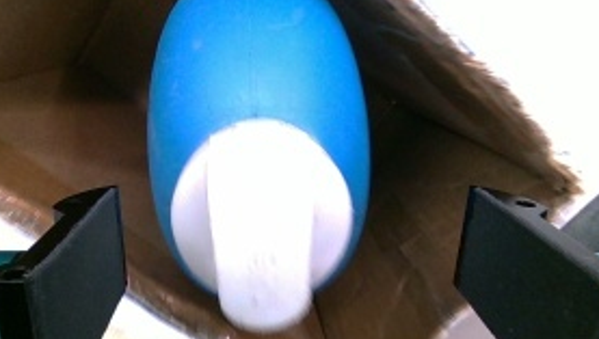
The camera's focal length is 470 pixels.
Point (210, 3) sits 11 cm from the camera.
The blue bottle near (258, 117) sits 9 cm from the camera.
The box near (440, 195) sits 17 cm from the camera.
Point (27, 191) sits 11 cm from the camera.
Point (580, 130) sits 30 cm from the camera.
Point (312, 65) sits 10 cm from the camera.
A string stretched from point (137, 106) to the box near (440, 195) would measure 17 cm.
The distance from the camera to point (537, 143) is 12 cm.
